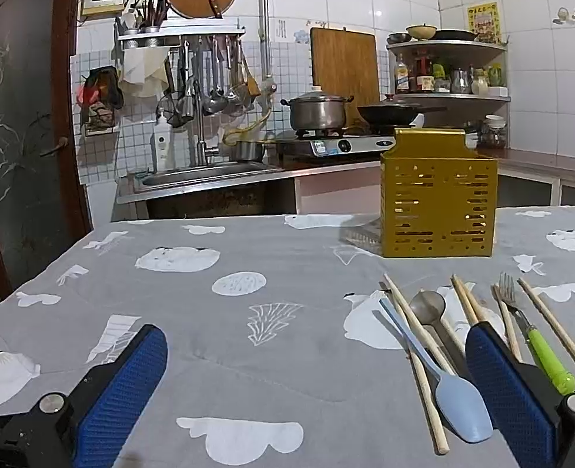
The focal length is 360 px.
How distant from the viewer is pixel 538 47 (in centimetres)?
150.0

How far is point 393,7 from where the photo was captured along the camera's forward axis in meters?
1.913

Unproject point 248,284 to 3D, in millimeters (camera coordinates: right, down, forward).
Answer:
(-44, 56, 407)

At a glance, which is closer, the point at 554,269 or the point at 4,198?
the point at 554,269

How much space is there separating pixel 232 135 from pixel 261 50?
465 millimetres

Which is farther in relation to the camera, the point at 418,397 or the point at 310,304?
the point at 310,304

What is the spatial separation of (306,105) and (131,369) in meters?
1.492

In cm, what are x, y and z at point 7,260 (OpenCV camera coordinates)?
(-138.3, 13.7, 139.2)

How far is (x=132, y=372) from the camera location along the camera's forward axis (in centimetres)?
8.7

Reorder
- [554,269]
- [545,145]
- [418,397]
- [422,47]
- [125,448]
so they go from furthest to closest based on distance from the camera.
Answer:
1. [422,47]
2. [545,145]
3. [554,269]
4. [418,397]
5. [125,448]

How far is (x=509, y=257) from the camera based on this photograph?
414mm

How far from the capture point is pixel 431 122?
214.1cm

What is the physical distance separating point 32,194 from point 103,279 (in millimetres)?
1384

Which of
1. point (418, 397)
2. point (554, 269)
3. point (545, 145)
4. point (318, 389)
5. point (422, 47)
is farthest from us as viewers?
point (422, 47)

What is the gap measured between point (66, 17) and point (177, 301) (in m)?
1.615

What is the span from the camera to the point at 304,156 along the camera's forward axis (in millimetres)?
1407

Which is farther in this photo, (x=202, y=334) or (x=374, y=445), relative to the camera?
(x=202, y=334)

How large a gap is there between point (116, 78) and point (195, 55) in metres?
0.383

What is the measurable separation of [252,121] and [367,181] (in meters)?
0.642

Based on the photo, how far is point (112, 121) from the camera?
1.337m

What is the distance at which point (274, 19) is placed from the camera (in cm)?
163.6

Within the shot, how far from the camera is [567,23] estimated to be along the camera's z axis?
4.178 ft

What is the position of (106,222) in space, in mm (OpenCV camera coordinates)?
(-850, -51, 1554)
